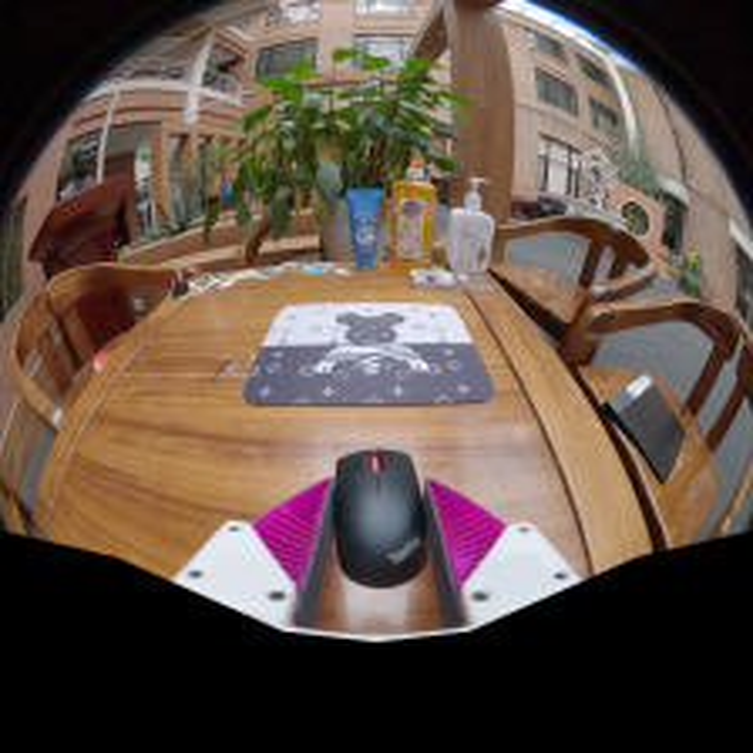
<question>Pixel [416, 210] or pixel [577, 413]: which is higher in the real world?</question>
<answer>pixel [416, 210]</answer>
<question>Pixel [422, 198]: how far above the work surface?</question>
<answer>14.6 cm</answer>
